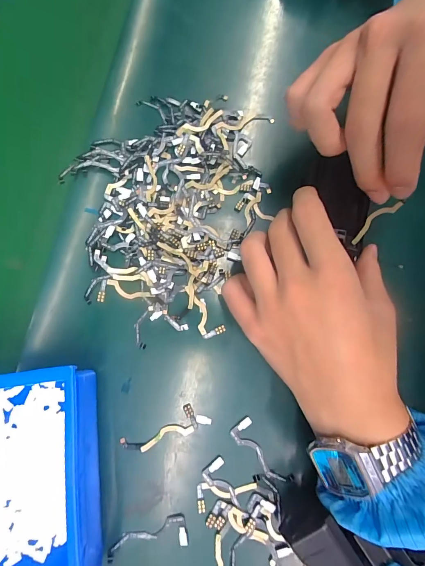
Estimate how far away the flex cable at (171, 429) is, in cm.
23.0
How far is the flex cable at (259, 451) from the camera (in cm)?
23.1
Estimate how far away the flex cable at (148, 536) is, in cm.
21.8
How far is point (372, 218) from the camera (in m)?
0.211
